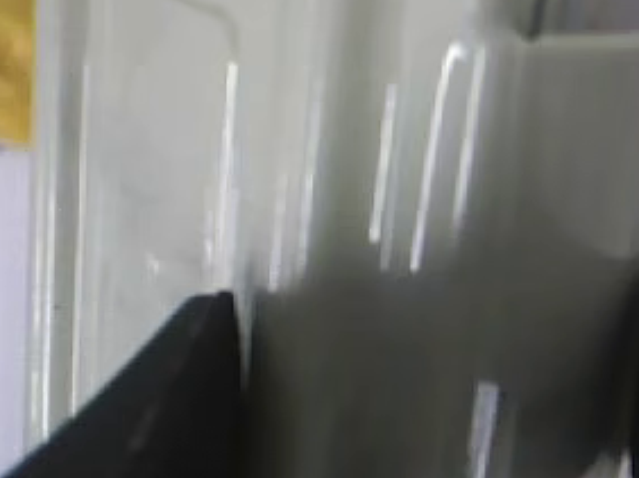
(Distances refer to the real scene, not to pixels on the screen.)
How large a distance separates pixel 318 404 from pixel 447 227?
0.078ft

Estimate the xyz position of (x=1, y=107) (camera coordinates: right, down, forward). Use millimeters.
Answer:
(-57, -24, 207)

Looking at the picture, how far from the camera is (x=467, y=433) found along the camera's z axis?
0.338 ft

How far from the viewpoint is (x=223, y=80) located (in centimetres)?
11.8

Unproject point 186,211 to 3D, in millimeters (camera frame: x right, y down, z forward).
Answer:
(-15, -3, 128)

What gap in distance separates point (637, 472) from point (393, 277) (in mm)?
37

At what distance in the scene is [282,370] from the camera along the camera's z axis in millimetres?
113

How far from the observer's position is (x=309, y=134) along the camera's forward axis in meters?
0.105

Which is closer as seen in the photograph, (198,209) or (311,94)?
(311,94)

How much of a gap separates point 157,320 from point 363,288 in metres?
0.041

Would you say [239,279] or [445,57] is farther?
[239,279]

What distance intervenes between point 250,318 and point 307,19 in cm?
3.2

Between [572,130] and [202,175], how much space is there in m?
0.045

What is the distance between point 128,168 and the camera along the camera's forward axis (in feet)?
0.449

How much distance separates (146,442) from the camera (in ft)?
0.295

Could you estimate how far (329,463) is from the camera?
0.366 feet

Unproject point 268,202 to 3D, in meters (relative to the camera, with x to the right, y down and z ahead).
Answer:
(-0.005, -0.004, 0.112)

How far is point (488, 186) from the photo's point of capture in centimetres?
9.4

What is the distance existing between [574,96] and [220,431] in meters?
0.045

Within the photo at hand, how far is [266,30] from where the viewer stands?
0.360 feet
